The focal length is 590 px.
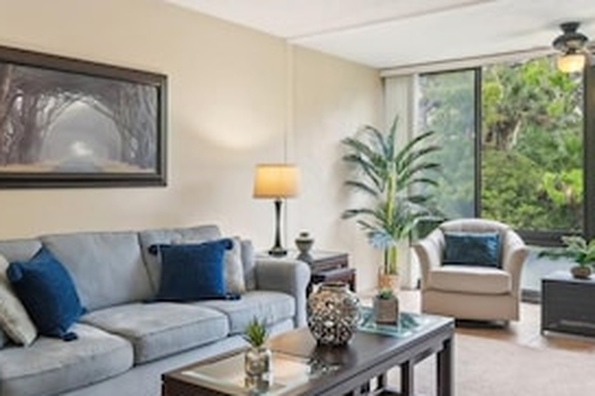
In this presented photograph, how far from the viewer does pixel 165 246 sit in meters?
3.83

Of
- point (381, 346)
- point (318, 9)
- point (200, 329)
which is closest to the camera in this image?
point (381, 346)

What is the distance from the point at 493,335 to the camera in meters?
4.58

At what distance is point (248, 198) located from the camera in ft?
16.6

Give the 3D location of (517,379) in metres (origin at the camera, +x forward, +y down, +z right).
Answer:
(3.57, 1.10, 1.34)

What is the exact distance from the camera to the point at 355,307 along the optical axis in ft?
8.48

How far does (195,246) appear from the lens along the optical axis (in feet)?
12.5

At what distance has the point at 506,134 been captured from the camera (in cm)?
598

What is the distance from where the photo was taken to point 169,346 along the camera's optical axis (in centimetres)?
314

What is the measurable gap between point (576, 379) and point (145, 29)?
12.0ft

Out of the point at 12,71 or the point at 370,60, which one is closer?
the point at 12,71

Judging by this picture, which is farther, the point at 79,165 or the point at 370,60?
the point at 370,60

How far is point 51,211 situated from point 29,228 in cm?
17

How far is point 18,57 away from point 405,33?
313cm

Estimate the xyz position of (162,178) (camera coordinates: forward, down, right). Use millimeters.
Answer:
(4328, -151, -965)

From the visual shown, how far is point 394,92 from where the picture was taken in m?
6.66

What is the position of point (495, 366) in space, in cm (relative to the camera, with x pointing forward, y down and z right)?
(382, 109, 129)

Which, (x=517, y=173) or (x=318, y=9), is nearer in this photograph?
(x=318, y=9)

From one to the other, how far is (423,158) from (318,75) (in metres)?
1.61

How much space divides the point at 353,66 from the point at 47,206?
12.0 feet

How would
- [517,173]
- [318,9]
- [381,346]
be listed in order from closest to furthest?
[381,346], [318,9], [517,173]

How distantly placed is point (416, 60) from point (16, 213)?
14.1 ft

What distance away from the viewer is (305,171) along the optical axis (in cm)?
568
